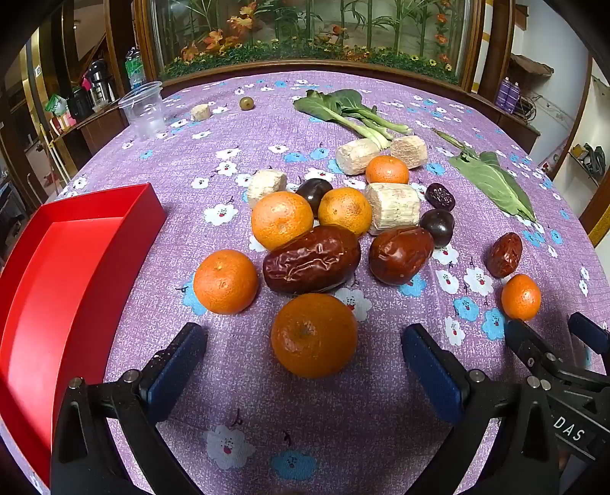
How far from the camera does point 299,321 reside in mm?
88

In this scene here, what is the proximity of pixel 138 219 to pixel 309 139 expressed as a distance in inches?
7.29

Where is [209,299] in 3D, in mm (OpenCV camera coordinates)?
(-45, 20, 104)

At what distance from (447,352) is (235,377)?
0.095 meters

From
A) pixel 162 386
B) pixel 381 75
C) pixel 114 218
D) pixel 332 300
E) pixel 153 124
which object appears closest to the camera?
pixel 162 386

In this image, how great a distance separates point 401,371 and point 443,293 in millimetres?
56

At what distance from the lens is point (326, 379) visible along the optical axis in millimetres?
98

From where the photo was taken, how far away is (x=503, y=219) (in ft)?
0.528

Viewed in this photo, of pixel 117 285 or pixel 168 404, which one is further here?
pixel 117 285

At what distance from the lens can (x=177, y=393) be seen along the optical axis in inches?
2.80

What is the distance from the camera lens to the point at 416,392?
0.091 meters

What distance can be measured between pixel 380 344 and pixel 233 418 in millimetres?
80

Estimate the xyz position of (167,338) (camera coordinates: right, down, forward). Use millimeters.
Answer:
(-75, 45, 107)

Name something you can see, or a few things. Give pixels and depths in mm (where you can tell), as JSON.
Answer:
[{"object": "purple flowered tablecloth", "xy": [343, 419], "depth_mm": 87}, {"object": "red tray", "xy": [57, 286]}, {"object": "small green fruit", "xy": [246, 102], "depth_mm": 298}, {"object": "clear plastic cup", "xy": [143, 108]}]

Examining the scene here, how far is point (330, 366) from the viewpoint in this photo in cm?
8.3

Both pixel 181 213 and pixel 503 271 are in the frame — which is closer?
pixel 503 271

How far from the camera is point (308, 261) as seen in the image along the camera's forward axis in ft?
0.360

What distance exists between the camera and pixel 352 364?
102 mm
